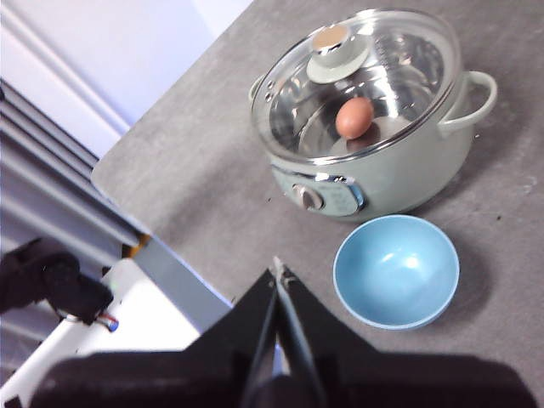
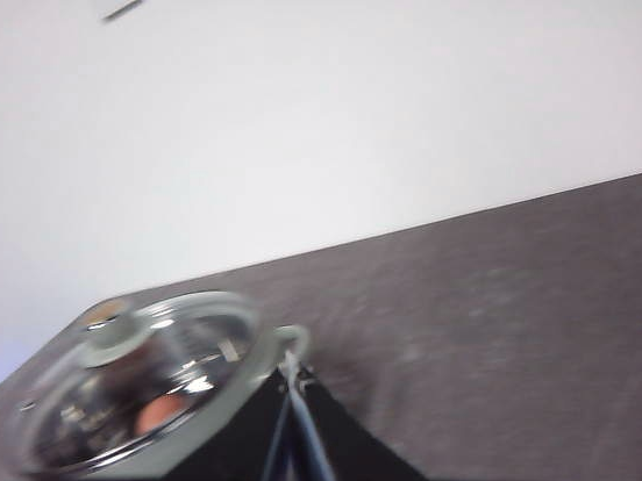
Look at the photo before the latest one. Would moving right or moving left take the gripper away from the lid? left
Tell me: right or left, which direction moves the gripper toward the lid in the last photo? left
